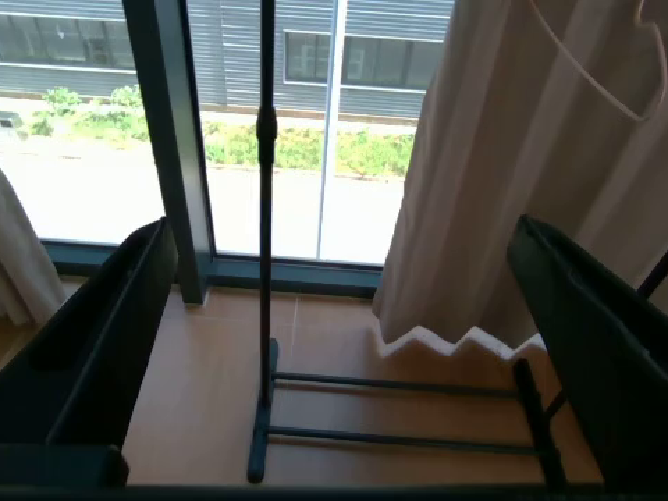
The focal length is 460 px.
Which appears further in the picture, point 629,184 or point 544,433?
point 544,433

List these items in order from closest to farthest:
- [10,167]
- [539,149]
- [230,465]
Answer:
[539,149]
[230,465]
[10,167]

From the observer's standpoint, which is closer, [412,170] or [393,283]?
[412,170]

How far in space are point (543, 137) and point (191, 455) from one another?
1132 millimetres

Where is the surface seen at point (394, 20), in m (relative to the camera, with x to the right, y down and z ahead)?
(0.138, -0.535, 1.062)

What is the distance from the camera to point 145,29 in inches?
36.12

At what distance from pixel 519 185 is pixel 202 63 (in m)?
0.83

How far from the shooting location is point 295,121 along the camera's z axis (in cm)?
125.6

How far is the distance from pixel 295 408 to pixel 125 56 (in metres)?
1.04

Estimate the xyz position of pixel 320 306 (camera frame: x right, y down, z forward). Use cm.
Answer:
(-4.8, 19.0, 155.8)

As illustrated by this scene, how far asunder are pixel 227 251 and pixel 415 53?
894mm

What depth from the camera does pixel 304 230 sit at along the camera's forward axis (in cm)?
152.1

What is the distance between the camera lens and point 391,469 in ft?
3.94

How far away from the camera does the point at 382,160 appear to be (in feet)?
4.37

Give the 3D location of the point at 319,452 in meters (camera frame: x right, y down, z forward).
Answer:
(-0.041, 0.537, 1.211)

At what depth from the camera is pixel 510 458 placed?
1.25 metres

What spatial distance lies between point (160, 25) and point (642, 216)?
1187 mm

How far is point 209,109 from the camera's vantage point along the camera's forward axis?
1.24 m

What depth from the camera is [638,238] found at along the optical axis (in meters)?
1.17

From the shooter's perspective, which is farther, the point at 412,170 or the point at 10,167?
the point at 10,167

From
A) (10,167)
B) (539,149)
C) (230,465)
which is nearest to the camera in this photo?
(539,149)

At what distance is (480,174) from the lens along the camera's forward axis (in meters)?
1.07

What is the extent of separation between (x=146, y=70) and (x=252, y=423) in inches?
36.57
